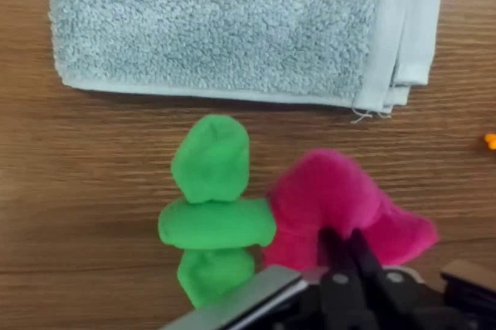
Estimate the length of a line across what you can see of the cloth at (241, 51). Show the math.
Actual size ≈ 16.7 cm
Edge pixels: (54, 51), (428, 51)
Size in the image = 428 − 54 = 374 px
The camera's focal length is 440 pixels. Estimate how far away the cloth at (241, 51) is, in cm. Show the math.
Depth = focal length × actual size / size in the image = 440 × 16.7 / 374 = 19.6 cm
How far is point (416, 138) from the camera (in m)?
0.235
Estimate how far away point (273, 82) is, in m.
0.202
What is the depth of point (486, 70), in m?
0.228
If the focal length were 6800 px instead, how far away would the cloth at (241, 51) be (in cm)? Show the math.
Depth = focal length × actual size / size in the image = 6800 × 16.7 / 374 = 303.6 cm
